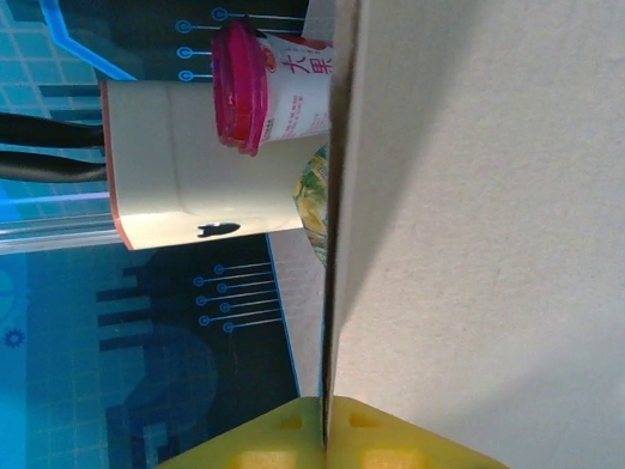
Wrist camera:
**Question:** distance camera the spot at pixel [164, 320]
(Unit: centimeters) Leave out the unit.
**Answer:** 80.0

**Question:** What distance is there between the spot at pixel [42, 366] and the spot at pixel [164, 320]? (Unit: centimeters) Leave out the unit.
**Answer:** 19.5

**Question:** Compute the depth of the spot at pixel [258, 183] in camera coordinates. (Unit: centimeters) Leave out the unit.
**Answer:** 40.2

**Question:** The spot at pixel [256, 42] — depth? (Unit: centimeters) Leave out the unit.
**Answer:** 30.7

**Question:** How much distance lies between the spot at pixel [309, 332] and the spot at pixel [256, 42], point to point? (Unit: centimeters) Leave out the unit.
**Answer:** 41.4

